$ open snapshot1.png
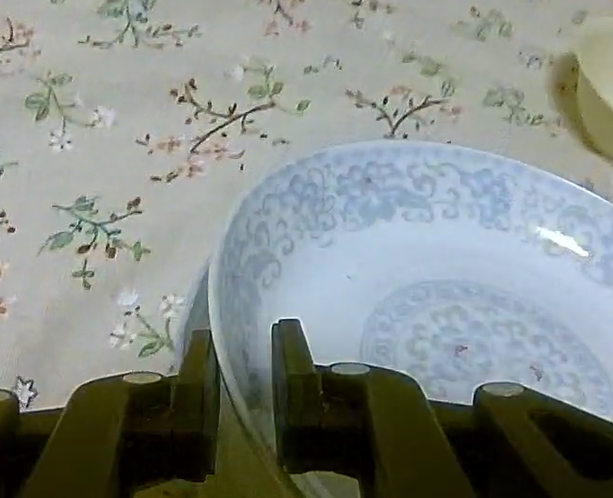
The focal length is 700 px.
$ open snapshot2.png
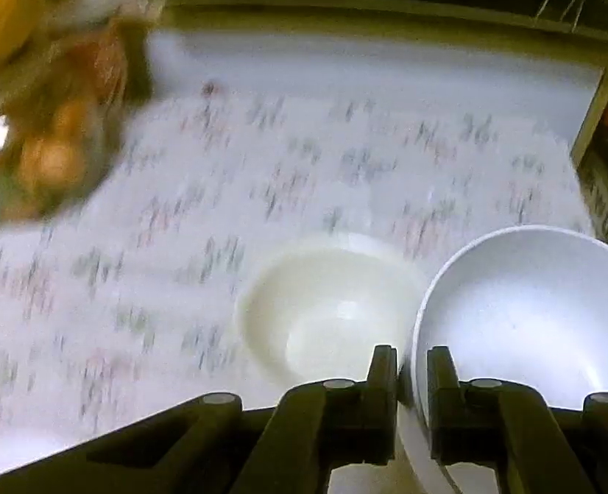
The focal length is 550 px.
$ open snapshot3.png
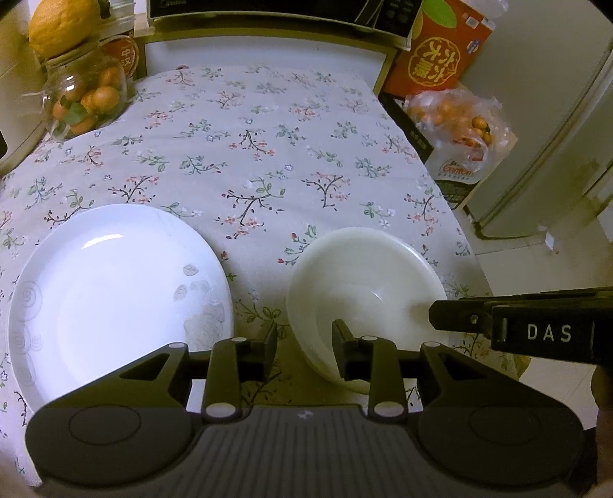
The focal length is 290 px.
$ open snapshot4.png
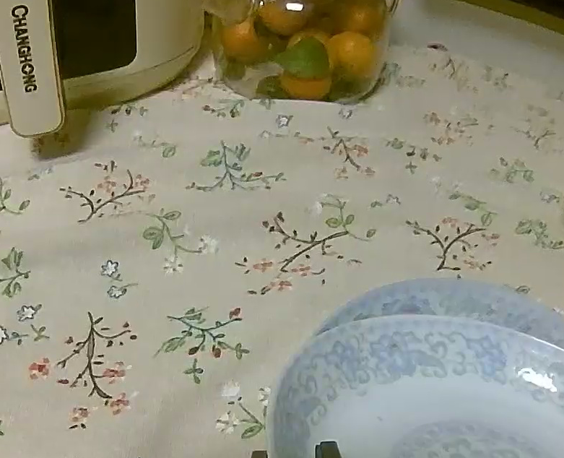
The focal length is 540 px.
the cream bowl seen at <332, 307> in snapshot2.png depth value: 36.3 centimetres
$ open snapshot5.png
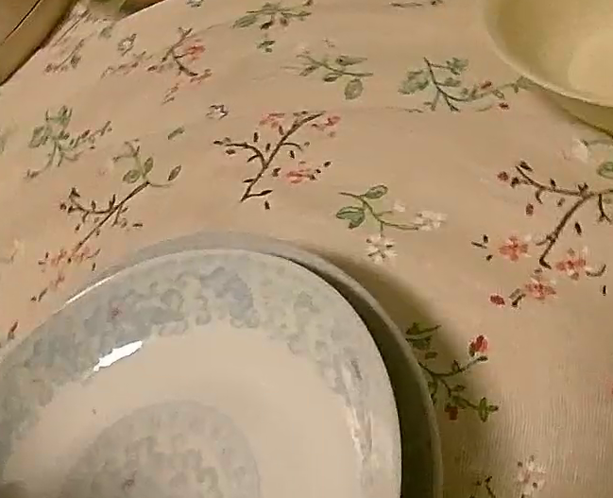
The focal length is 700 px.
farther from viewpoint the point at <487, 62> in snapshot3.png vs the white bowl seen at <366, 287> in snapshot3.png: the point at <487, 62> in snapshot3.png
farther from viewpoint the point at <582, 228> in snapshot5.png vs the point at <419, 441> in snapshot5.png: the point at <582, 228> in snapshot5.png
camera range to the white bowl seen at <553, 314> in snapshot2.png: 18.1 centimetres
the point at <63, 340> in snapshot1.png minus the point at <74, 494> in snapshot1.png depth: 16.0 centimetres
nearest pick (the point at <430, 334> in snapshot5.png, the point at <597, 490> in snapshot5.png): the point at <597, 490> in snapshot5.png
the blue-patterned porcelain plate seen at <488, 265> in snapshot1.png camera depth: 22.0 centimetres
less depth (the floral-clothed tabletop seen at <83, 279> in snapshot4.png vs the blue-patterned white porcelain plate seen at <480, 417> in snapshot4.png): the blue-patterned white porcelain plate
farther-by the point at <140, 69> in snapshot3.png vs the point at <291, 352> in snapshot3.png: 16.8 centimetres
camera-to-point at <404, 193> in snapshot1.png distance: 22.2 centimetres
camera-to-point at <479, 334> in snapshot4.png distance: 20.7 centimetres
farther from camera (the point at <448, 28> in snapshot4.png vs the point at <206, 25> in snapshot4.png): the point at <448, 28> in snapshot4.png
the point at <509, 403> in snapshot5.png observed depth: 20.2 centimetres
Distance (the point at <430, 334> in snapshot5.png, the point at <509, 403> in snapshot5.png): 3.5 centimetres
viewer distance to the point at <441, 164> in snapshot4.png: 36.8 centimetres
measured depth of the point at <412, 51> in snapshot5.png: 29.7 centimetres
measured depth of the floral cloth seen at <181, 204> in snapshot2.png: 43.0 centimetres
